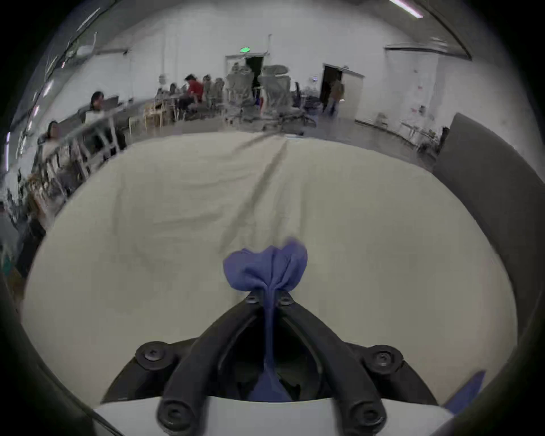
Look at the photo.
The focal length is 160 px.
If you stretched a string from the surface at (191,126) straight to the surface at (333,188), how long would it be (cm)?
Looks like 356.9 centimeters.
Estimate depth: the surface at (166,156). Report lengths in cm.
Maybe 48.5 centimeters.
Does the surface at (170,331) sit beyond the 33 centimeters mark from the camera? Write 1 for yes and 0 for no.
0
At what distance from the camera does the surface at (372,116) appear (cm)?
Estimated at 488.4 centimeters.
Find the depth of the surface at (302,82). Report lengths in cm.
Close to 433.0 centimeters.
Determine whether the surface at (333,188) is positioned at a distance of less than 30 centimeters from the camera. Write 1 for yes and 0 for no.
0
